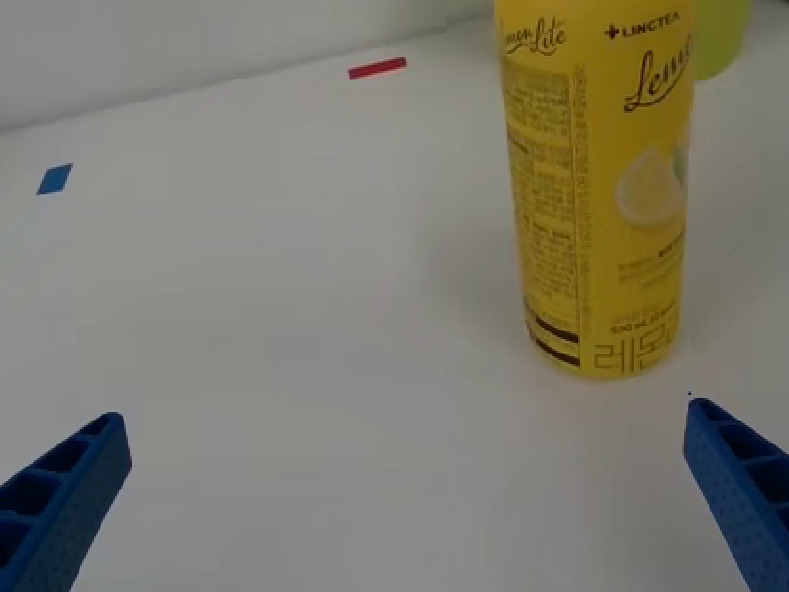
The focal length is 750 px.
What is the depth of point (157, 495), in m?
0.297
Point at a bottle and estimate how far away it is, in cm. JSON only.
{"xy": [596, 25], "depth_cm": 21.4}
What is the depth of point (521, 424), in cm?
29.4
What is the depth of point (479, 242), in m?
0.394
